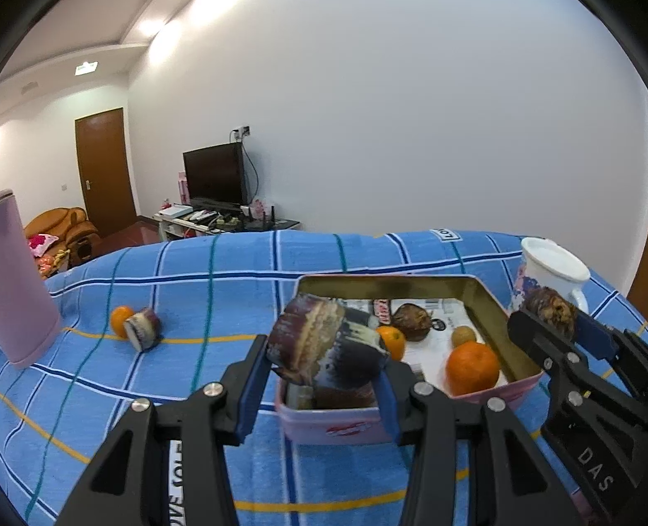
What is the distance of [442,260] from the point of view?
297 mm

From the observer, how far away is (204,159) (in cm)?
167.7

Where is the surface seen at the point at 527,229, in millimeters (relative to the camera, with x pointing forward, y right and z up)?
(883, 934, 172)

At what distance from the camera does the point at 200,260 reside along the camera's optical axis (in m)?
0.286

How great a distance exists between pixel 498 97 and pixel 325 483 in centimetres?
130.3

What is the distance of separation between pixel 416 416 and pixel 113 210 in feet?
14.843

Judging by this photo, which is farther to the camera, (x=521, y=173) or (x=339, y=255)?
(x=521, y=173)

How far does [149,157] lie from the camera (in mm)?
2533

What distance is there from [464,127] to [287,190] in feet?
3.623

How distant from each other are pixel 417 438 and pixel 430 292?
0.751ft

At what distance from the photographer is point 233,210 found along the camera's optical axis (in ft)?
5.304

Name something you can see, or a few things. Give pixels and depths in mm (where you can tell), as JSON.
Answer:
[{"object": "blue checked cloth", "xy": [201, 291], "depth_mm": 270}, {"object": "pink tin box", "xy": [334, 424], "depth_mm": 127}, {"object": "mangosteen", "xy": [413, 321], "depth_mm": 227}, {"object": "lilac kettle", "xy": [17, 279]}, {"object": "small brown fruit", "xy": [463, 335], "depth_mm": 206}]

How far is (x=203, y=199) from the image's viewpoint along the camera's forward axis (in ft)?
6.139

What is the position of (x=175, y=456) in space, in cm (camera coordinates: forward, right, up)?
(11.6, -10.6, -13.6)

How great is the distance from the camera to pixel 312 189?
146.3cm

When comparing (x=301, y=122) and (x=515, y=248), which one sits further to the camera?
(x=301, y=122)

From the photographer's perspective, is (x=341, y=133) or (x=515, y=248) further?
(x=341, y=133)

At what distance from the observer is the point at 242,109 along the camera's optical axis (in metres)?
1.493
